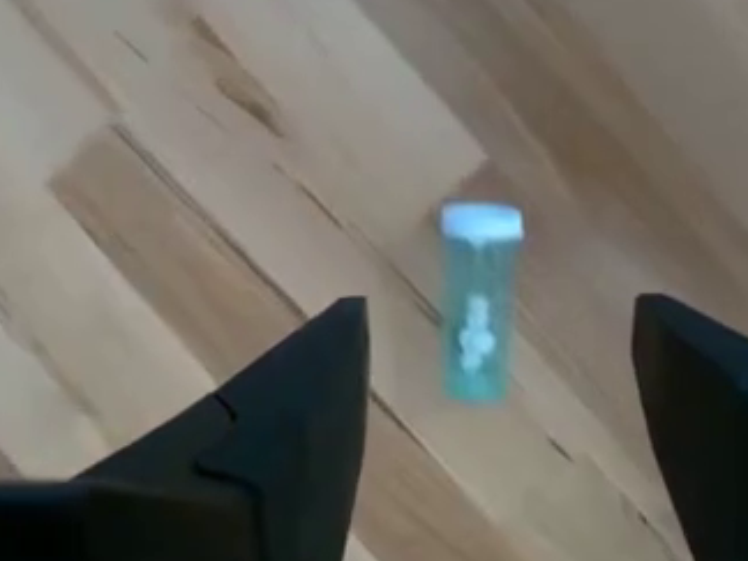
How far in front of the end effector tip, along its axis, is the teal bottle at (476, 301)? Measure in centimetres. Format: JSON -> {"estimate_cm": 14}
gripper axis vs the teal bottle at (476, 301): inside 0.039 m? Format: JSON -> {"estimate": false}
